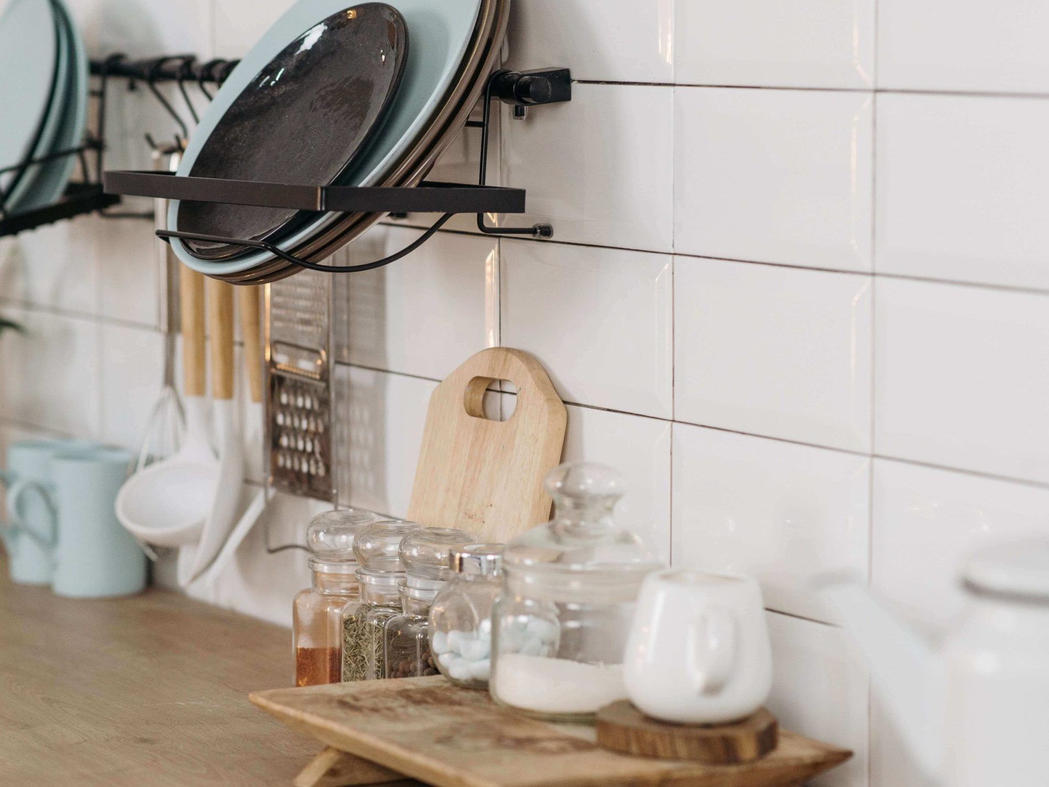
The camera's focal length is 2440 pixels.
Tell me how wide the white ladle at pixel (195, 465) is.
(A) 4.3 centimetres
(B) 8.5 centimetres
(B) 8.5 centimetres
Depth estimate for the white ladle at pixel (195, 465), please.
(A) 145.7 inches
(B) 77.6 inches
(B) 77.6 inches
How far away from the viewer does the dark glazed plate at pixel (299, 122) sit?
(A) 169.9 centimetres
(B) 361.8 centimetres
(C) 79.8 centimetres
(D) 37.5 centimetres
(A) 169.9 centimetres
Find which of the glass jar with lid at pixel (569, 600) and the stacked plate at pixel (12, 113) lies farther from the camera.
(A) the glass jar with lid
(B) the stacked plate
(B) the stacked plate
